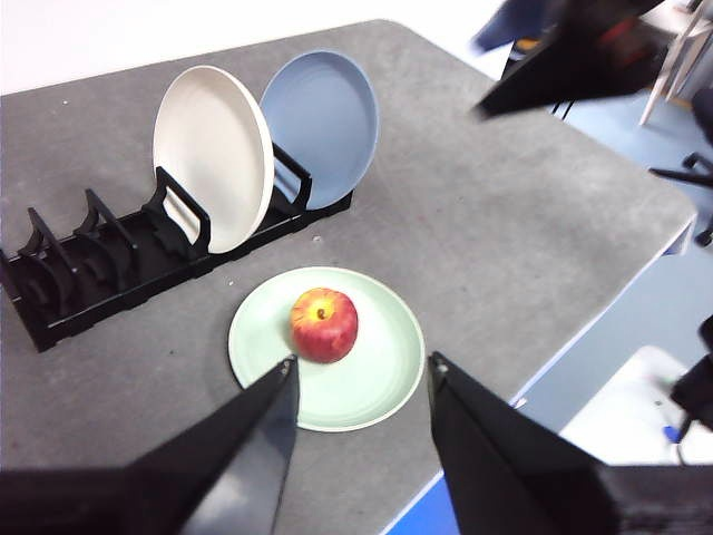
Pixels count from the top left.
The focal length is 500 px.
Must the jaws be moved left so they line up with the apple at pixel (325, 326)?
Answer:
yep
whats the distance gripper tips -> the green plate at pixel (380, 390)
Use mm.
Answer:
402 millimeters
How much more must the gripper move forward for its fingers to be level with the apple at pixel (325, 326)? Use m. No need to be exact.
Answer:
0.33 meters
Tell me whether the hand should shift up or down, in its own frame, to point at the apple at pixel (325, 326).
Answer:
down
